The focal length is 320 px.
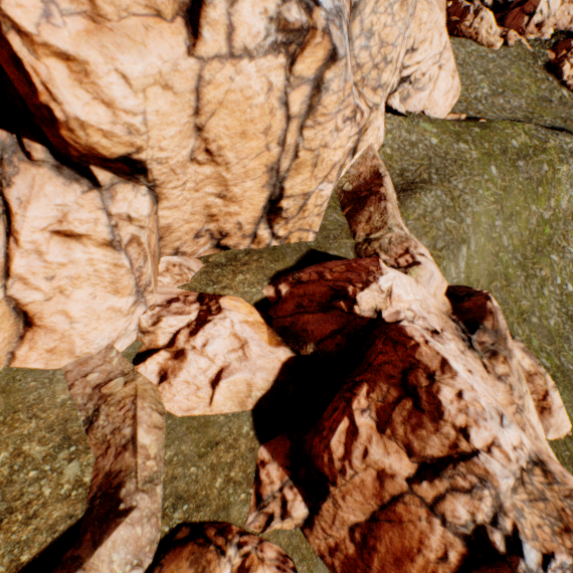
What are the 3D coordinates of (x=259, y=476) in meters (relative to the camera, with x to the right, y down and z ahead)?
(-1.04, 7.61, 12.85)

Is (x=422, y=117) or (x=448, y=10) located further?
(x=448, y=10)

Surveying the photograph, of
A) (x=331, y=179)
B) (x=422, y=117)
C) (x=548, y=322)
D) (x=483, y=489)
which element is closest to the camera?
(x=483, y=489)

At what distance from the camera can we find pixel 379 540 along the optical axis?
11.3 metres

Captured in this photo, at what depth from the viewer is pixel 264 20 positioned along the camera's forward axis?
10099mm

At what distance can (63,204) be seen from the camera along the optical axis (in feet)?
36.8

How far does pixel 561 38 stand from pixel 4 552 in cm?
9705

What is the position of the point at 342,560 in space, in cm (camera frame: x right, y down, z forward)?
(209, 1018, 1181)

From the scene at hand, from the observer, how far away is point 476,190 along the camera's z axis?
2905 cm

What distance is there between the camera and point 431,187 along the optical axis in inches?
1063

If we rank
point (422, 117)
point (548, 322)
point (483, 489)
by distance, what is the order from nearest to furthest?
point (483, 489), point (548, 322), point (422, 117)

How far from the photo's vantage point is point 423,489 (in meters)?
11.1

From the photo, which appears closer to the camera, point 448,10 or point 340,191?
point 340,191

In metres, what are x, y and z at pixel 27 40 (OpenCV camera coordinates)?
(-6.35, -6.05, 8.24)

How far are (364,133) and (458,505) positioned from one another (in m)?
17.6

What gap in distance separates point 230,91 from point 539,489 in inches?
708

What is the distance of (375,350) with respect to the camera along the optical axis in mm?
14022

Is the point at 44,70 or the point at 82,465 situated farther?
the point at 82,465

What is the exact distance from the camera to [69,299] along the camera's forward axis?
12.1 m

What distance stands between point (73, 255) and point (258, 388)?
8891mm

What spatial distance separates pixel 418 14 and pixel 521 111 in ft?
120

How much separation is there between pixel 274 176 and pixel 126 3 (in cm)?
779

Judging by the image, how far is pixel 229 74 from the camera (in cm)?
1055
